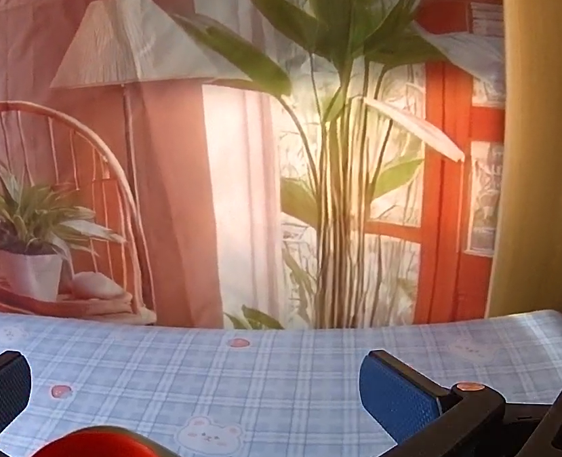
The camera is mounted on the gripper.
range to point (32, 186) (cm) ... 73
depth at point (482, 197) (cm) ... 64
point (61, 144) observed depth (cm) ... 70
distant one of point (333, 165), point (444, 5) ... point (333, 165)
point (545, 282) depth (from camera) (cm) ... 75
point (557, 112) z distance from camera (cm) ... 66
